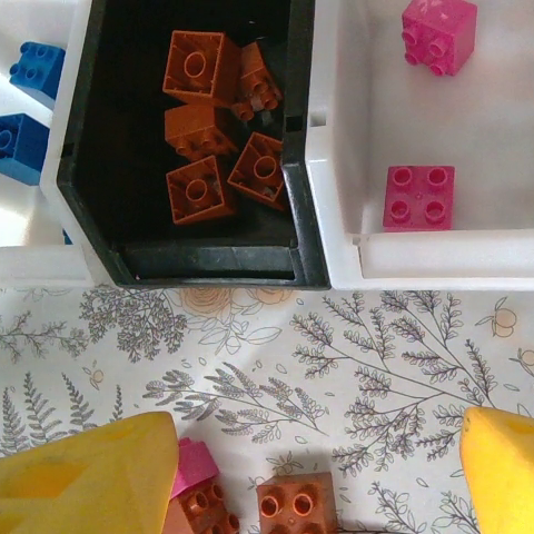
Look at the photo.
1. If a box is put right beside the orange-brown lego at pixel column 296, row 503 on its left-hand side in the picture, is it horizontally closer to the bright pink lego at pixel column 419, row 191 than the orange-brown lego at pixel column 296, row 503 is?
no
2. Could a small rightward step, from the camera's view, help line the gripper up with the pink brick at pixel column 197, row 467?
no
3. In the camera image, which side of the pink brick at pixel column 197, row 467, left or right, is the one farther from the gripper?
left
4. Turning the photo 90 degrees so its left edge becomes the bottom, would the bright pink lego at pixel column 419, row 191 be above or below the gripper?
above
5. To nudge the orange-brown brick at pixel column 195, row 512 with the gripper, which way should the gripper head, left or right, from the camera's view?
left
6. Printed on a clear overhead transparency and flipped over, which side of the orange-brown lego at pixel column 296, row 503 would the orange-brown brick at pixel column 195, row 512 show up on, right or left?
right
